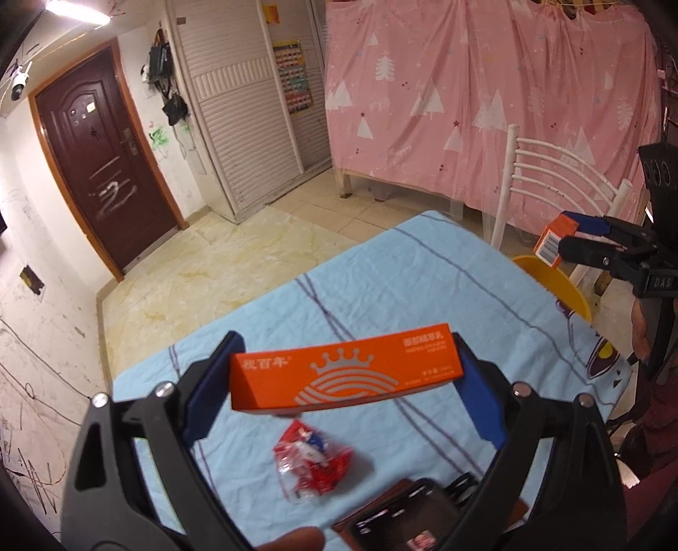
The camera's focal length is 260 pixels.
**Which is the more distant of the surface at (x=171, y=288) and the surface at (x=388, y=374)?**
The surface at (x=171, y=288)

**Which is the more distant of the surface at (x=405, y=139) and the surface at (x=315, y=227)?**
The surface at (x=315, y=227)

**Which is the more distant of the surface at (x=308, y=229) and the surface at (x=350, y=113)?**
The surface at (x=308, y=229)

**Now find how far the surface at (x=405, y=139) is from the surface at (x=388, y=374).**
Roughly 5.0 ft

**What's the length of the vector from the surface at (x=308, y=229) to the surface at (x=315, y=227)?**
Roughly 0.2 ft

